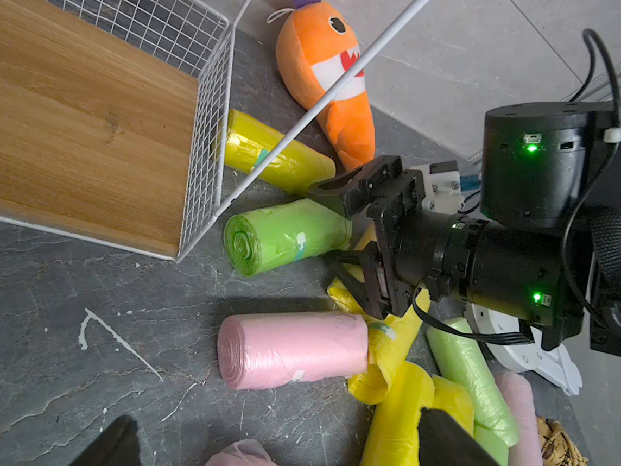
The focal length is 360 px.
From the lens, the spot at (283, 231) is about 310 mm away.
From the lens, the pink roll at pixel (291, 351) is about 274 mm away.
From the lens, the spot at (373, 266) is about 299 mm away.
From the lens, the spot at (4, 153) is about 227 mm away.
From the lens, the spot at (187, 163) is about 316 mm away.
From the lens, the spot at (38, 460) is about 187 mm away.
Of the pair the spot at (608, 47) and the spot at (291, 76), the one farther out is the spot at (608, 47).
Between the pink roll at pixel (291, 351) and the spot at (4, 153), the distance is 236 mm.
